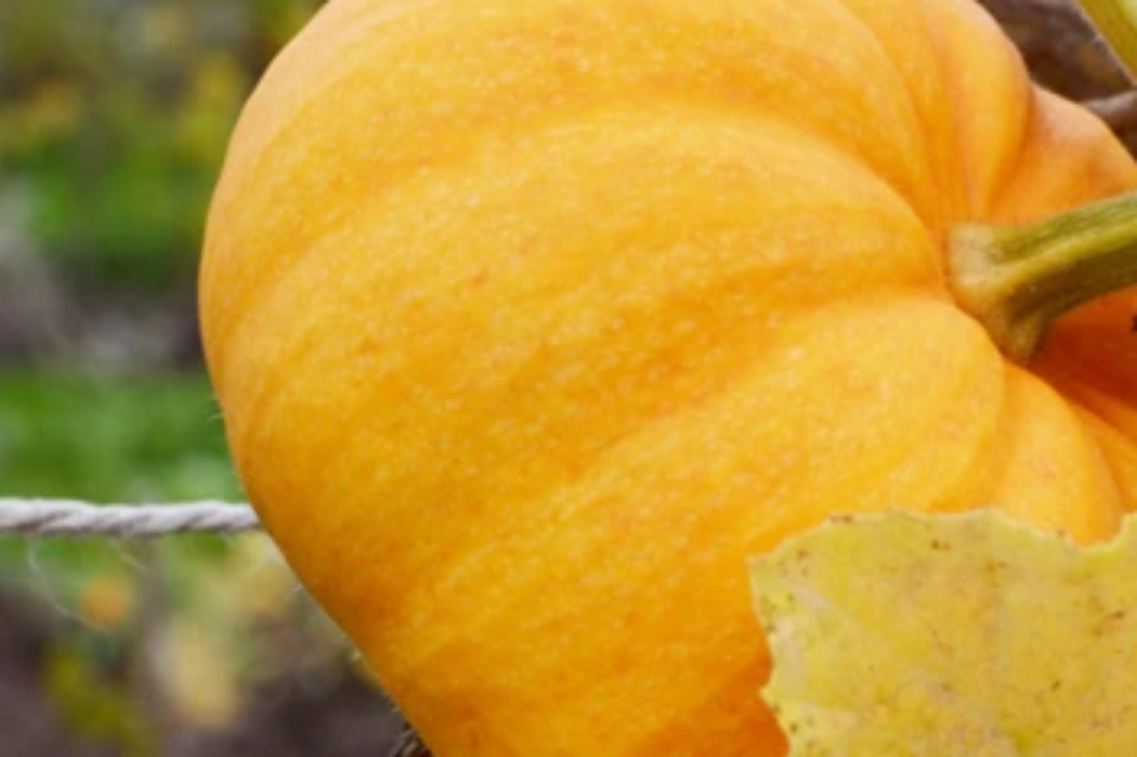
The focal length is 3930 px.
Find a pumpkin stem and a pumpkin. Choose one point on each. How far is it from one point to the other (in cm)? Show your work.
Pumpkin stem: at (1073, 258), depth ≈ 78.3 cm
Pumpkin: at (641, 323), depth ≈ 75.2 cm
Difference across the image ≈ 8.6 cm
Depth difference = 78.3 − 75.2 = 3.1 cm
Total distance = √(difference across the image² + depth difference²) = √(8.6² + 3.1²) = 9.1 cm
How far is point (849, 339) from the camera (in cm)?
76.8
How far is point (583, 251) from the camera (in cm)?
75.3
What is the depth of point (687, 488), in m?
0.739
